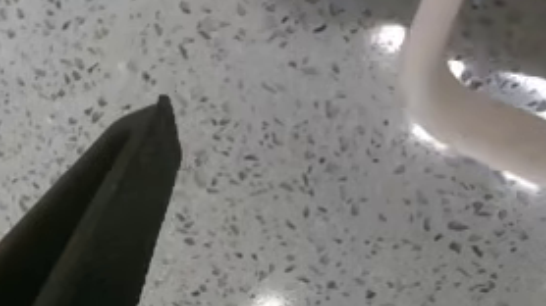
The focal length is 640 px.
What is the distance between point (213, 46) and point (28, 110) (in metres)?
0.073

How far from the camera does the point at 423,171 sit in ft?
0.550

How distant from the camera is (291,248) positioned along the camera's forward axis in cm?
19.8

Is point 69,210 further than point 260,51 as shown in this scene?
No

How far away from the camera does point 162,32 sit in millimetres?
180

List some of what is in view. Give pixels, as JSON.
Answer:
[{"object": "handle", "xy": [523, 138]}]

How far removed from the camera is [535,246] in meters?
0.165

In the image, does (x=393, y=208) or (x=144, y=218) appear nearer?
(x=144, y=218)

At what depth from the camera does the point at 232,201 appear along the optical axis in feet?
0.650

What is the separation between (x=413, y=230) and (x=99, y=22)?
0.348 ft

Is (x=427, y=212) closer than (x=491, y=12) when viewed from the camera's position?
No

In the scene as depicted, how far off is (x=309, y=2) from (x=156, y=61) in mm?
50

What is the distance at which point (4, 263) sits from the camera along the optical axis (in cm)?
9.0

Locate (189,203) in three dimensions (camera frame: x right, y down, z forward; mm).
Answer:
(-25, 16, 205)

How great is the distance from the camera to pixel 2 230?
246mm

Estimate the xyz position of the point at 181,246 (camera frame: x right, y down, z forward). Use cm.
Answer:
(-2.9, 3.1, 21.5)

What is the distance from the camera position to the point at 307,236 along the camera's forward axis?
0.193 m

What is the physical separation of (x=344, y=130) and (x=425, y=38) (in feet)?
0.120
